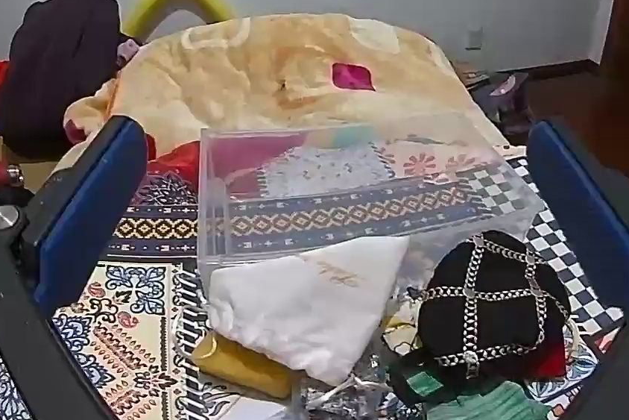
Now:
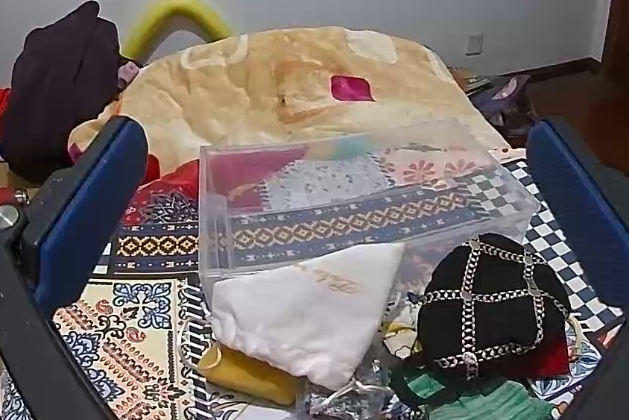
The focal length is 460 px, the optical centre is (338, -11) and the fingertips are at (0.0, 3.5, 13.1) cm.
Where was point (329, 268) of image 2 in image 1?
[331, 260]
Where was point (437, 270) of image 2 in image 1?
[439, 266]
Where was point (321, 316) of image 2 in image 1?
[321, 309]
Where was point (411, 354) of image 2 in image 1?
[410, 351]
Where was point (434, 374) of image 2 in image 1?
[433, 372]
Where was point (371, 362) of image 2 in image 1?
[369, 358]
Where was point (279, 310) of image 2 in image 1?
[279, 301]
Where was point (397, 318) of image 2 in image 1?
[397, 313]
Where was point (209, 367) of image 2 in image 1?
[203, 356]
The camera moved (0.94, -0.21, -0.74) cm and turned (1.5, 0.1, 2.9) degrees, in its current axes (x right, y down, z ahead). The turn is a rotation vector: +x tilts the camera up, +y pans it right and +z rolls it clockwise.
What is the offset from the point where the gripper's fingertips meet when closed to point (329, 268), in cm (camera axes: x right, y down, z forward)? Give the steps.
Same point in image 1: (331, 260)
Lens distortion: too large to triangulate
Estimated depth ≈ 24.7 cm
Right of the camera ≈ -0.6 cm
Down from the camera ≈ 17.3 cm
From the fingertips = (right, down, depth) - fingertips = (-0.6, 17.3, 24.7) - (0.0, 3.5, 13.1) = (-0.6, 13.8, 11.6) cm
Between the fingers? no
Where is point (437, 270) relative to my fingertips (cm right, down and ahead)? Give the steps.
Same point in image 1: (439, 266)
Lens distortion: too large to triangulate
Estimated depth ≈ 26.1 cm
Right of the camera ≈ 6.6 cm
Down from the camera ≈ 18.8 cm
From the fingertips = (right, down, depth) - fingertips = (6.6, 18.8, 26.1) - (0.0, 3.5, 13.1) = (6.6, 15.3, 13.0) cm
Between the fingers? no
